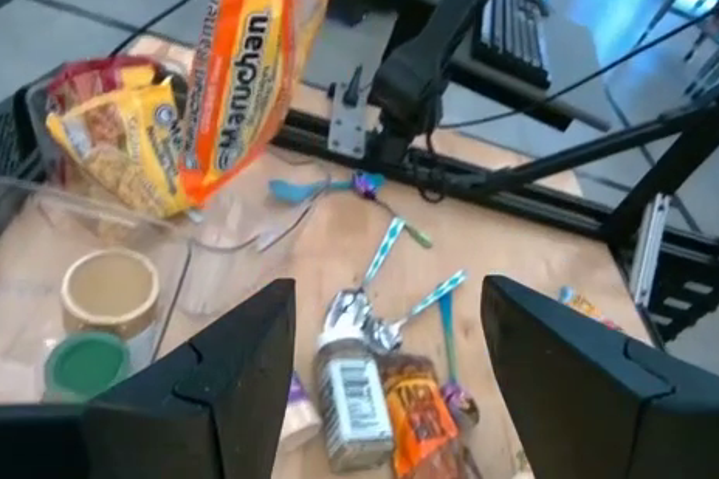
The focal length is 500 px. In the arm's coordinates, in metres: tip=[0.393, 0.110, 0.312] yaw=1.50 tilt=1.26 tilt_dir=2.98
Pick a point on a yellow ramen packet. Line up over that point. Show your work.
Yellow ramen packet: at (126, 138)
Where the gripper would land: below the picture
Gap right in the picture ≈ -0.152 m
Gap up in the picture ≈ 0.313 m
Picture right, in the arm's axes = (cos(yaw), sin(yaw)) = (cos(1.50), sin(1.50)) = (0.071, 0.997)
Picture up, in the arm's axes = (-sin(yaw), cos(yaw)) = (-0.997, 0.071)
Move = gap right × picture right + gap up × picture up = -0.152 × (0.071, 0.997) + 0.313 × (-0.997, 0.071) = (-0.323, -0.129) m
New position = tip + move = (0.393, 0.110) + (-0.323, -0.129) = (0.070, -0.019) m
Distance to move = √((-0.323)² + (-0.129)²) = 0.348 m
Lined up to begin with (within 0.02 m)? 0.348 ≥ 0.02, so no
